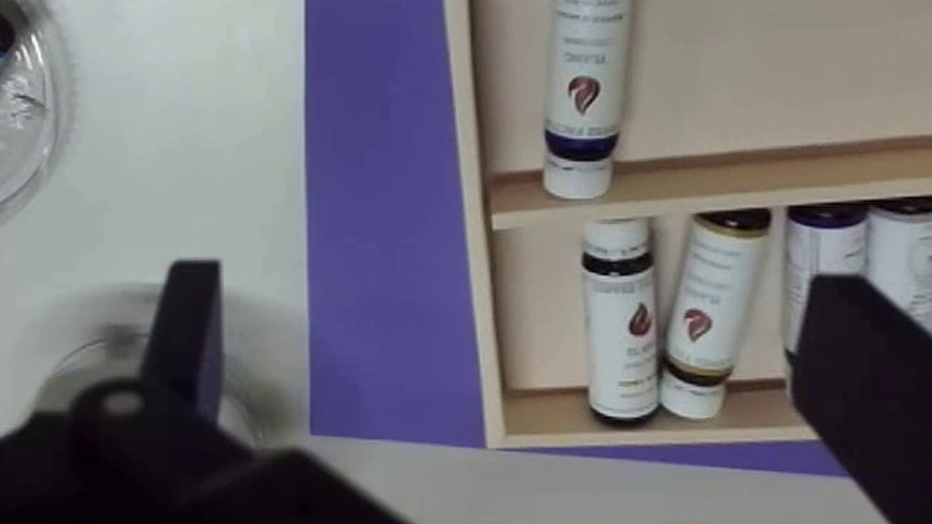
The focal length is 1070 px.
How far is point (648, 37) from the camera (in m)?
0.348
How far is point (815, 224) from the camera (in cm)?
34.4
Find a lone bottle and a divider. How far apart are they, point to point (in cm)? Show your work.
Lone bottle: at (587, 54), depth ≈ 32.9 cm
Divider: at (836, 167), depth ≈ 34.7 cm
Offset across the image ≈ 9.2 cm
Depth offset = 34.7 − 32.9 = 1.8 cm
Straight-line distance = √(offset across the image² + depth offset²) = √(9.2² + 1.8²) = 9.4 cm
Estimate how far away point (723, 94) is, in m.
0.352
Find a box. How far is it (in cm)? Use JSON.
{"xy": [923, 34], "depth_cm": 33.8}
